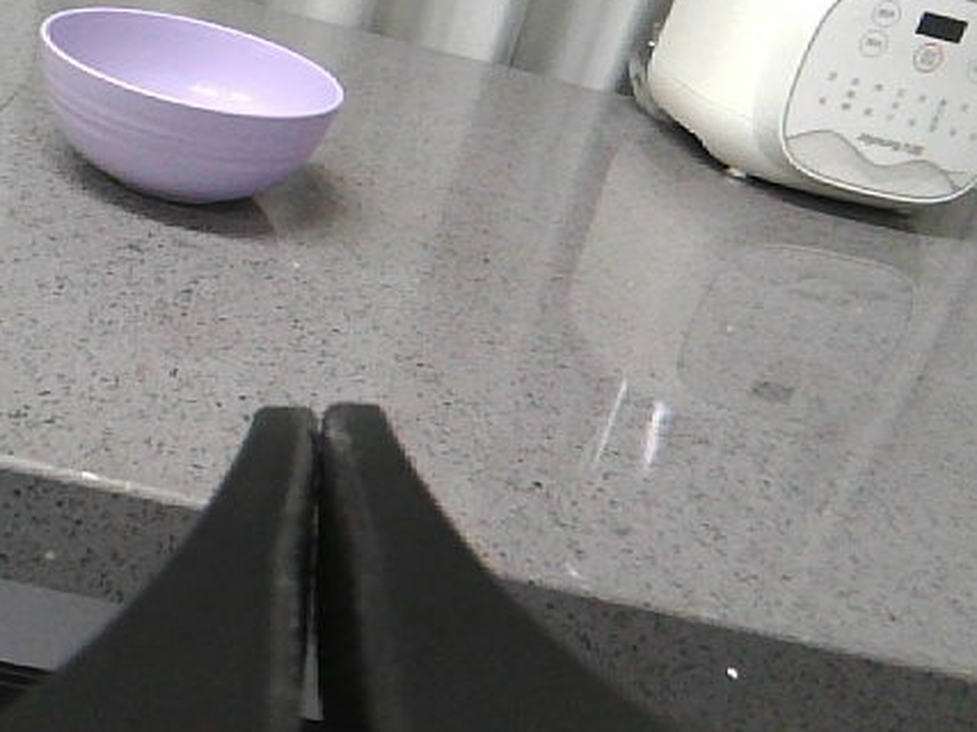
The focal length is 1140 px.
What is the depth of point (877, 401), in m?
0.50
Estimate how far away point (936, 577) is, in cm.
38.4
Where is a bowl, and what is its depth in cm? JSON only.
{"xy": [195, 110], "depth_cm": 44.7}
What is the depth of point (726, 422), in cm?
44.8
